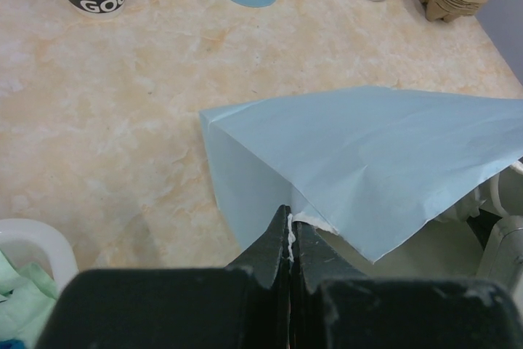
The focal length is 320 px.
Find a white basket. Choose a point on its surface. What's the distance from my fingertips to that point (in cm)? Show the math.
Where the fingertips would meet: at (292, 215), depth ~ 14.9 cm
White basket: at (29, 241), depth ~ 20.9 cm
Forward = object depth - fingertip depth = 20.9 - 14.9 = 6.0 cm
Right of the fingertips ~ -17.7 cm
Down from the fingertips ~ 2.6 cm
Straight-line distance = sqrt(forward**2 + right**2 + down**2) = sqrt(6.0**2 + (-17.7)**2 + 2.6**2) = 18.9 cm
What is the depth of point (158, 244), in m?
0.327
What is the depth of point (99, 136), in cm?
34.3
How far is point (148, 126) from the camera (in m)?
0.363
